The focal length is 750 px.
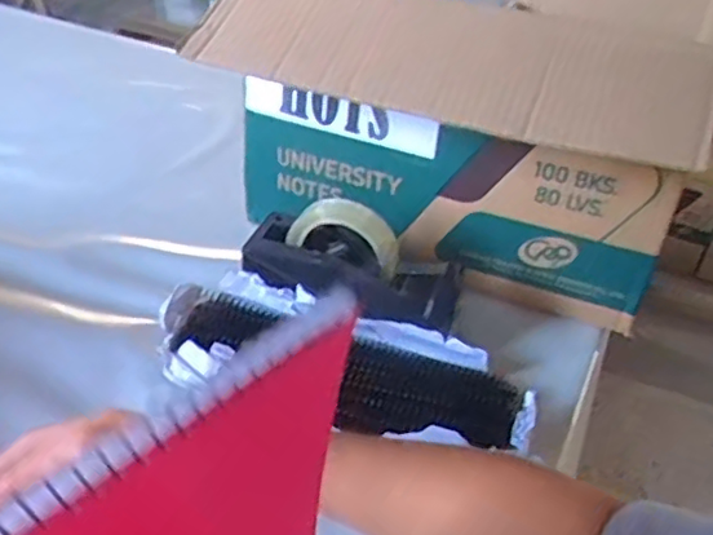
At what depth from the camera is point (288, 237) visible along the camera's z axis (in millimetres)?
678

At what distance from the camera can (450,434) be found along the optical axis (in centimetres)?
54.6

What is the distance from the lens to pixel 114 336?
668mm

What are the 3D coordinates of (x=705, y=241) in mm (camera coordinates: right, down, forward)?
(937, -71, 2004)

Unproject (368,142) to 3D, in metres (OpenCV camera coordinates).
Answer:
(0.012, -0.123, 0.737)

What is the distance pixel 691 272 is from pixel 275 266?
168.2 centimetres

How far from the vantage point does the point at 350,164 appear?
2.506 feet

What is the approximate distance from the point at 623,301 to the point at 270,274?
1.123 feet

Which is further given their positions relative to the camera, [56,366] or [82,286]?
[82,286]

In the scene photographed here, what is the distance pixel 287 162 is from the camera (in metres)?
0.786

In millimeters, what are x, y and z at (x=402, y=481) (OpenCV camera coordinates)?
(24, 111, 388)

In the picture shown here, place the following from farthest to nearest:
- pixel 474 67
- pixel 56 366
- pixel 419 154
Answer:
1. pixel 419 154
2. pixel 56 366
3. pixel 474 67

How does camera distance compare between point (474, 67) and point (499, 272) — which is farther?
point (499, 272)

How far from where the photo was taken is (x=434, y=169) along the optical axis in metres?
0.731

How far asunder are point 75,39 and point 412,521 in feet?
3.719

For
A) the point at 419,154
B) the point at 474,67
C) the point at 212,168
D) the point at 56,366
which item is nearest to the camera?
the point at 474,67

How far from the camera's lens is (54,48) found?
4.058 feet

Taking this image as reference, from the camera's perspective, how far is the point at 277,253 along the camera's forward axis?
26.26 inches

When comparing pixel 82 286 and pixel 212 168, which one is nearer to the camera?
pixel 82 286

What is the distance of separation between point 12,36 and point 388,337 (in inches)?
40.75

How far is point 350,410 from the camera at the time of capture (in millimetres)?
615

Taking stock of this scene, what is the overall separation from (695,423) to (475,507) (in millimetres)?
1612

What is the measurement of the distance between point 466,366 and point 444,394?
0.053 m
